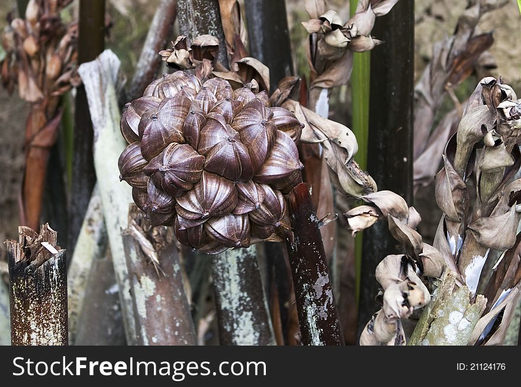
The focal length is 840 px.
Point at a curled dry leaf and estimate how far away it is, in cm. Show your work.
Pixel: (362, 218)
Endpoints: (349, 223), (379, 210)
Size in the image = √((379 − 349)² + (223 − 210)²) = 33 px
Actual size ≈ 5.7 cm
Distance = focal length × actual size / size in the image = 840 × 5.7 / 33 = 145.1 cm
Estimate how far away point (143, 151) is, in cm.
133.0
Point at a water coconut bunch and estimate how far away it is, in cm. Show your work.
Pixel: (211, 161)
Endpoints: (133, 100), (289, 225)
Size in the image = √((289 − 133)² + (225 − 100)²) = 200 px
Actual size ≈ 31.5 cm
Distance = focal length × actual size / size in the image = 840 × 31.5 / 200 = 132.3 cm
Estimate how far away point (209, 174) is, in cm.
131.1
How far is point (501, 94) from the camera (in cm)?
137.7
